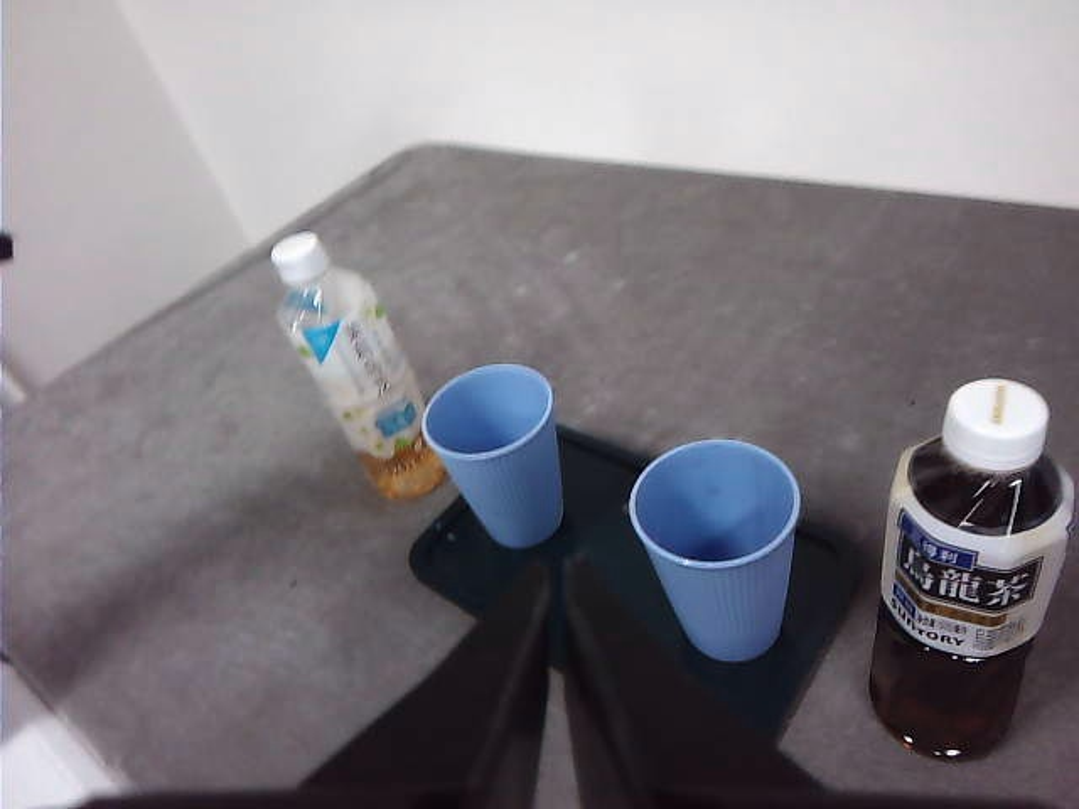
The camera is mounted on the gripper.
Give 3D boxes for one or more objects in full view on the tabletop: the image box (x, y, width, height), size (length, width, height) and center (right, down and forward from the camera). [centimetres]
dark tea bottle: [870, 379, 204, 379]; [5.7, 4.5, 20.7]; [17.2, 8.4, 31.5] cm

